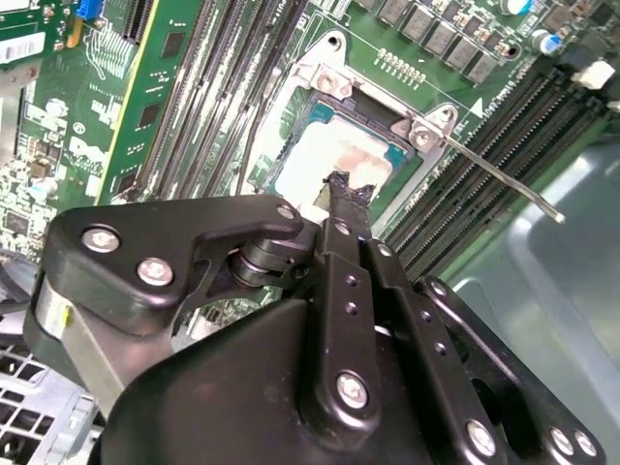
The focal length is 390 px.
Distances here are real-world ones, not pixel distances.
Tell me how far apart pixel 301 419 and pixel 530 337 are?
13.3cm

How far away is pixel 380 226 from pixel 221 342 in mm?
139

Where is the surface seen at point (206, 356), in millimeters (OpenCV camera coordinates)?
(-17, 21, 63)

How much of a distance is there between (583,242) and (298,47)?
13.9 cm

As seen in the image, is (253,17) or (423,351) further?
(253,17)

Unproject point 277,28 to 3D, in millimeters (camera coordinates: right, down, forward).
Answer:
(-12, -77, 146)

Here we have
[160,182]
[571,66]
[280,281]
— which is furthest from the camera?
[160,182]

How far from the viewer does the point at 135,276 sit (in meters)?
0.067

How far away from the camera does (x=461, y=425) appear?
6.5 centimetres

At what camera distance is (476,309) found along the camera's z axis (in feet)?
0.624

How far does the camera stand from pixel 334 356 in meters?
0.067

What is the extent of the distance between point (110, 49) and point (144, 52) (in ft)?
0.140

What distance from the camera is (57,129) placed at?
17.5 cm

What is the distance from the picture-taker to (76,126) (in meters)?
0.173

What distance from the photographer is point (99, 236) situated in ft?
0.232

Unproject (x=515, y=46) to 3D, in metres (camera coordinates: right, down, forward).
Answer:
(0.080, -0.071, 0.147)

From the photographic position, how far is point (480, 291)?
192 millimetres

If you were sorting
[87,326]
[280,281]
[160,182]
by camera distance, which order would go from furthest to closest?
[160,182]
[280,281]
[87,326]

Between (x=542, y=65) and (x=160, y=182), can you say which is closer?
(x=542, y=65)

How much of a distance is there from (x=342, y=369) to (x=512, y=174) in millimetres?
148

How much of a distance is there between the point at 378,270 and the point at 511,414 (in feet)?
0.156

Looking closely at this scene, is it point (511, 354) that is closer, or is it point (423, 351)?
point (423, 351)

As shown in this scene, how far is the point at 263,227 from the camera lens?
10.2 centimetres
